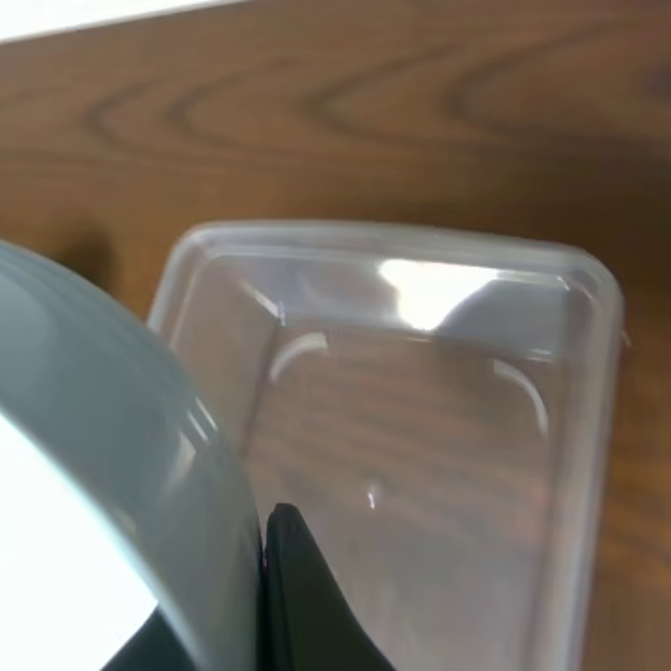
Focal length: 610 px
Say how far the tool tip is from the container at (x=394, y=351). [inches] Looks like 9.6 in.
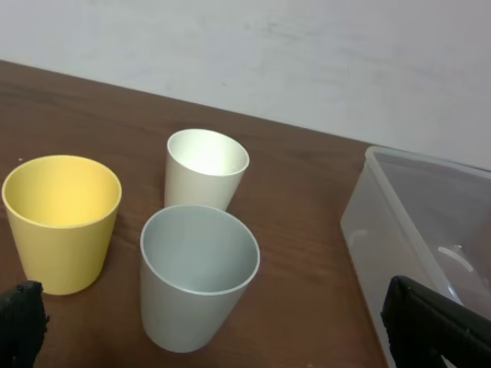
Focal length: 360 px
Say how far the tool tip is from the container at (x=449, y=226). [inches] Looks like 16.7 in.
